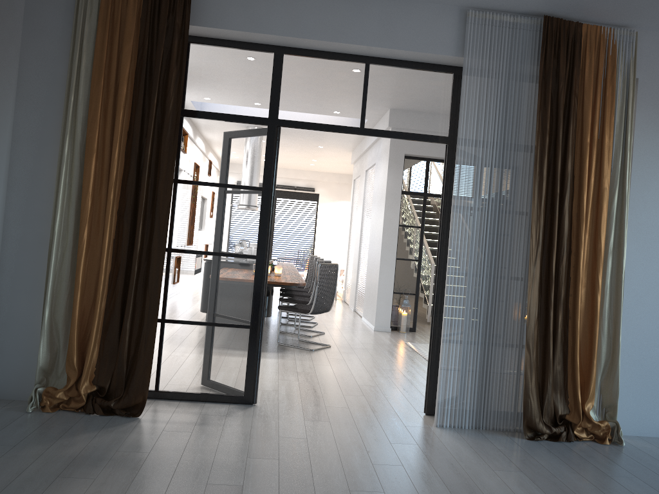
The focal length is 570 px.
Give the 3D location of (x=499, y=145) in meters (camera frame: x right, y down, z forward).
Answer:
(1.25, -0.64, 4.20)

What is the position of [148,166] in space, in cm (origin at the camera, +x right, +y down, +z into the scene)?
(-122, -44, 385)

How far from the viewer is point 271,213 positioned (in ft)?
14.0

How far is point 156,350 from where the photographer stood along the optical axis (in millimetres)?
4202

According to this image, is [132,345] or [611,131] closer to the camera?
[132,345]

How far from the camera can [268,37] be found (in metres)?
4.15

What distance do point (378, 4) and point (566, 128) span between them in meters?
1.65

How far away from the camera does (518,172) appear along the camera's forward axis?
4.21 metres

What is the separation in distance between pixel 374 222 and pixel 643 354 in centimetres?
541

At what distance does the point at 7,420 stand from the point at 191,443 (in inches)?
46.0

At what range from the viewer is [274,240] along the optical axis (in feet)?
56.3

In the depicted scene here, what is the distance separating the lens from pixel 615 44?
4.27 metres

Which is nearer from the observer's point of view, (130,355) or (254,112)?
(130,355)

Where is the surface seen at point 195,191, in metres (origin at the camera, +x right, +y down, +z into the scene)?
(-1.00, -0.30, 4.24)

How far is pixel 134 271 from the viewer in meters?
3.82

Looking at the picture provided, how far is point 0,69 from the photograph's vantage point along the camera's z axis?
3.69 meters

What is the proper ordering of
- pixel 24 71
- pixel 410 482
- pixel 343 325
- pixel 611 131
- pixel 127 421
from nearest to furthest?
1. pixel 410 482
2. pixel 127 421
3. pixel 24 71
4. pixel 611 131
5. pixel 343 325

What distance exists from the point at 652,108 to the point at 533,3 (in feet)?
4.12

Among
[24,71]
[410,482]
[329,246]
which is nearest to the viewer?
[410,482]

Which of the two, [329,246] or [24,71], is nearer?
[24,71]

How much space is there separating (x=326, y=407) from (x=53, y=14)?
3.44 metres

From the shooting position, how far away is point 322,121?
4.33 m

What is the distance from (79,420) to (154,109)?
2081 mm
